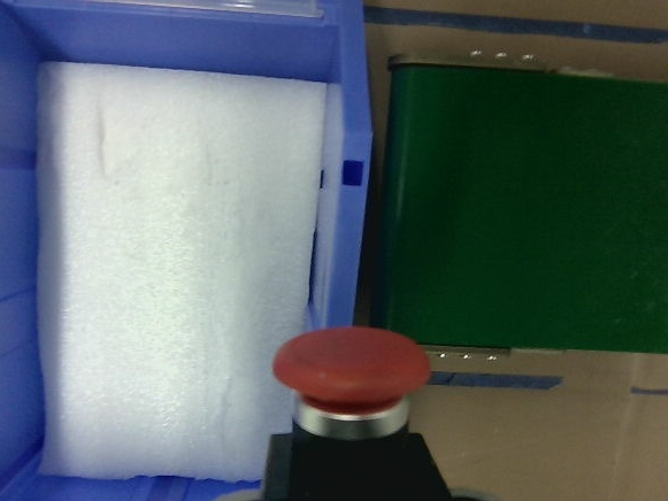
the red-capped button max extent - 0.040 m
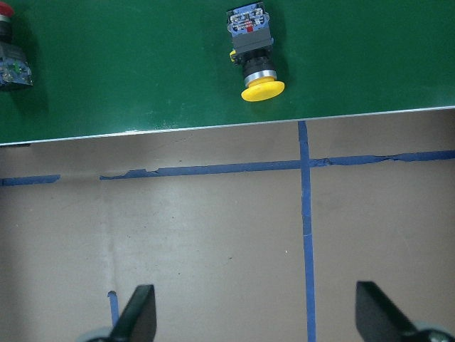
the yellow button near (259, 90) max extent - 0.038 m
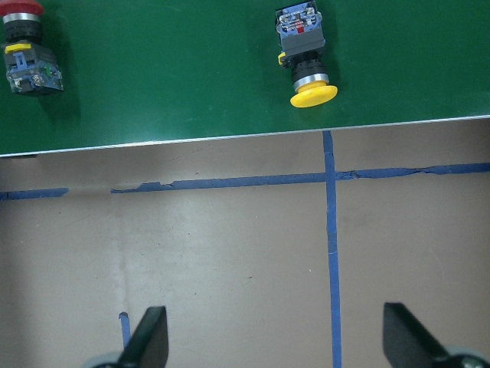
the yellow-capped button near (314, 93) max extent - 0.036 m
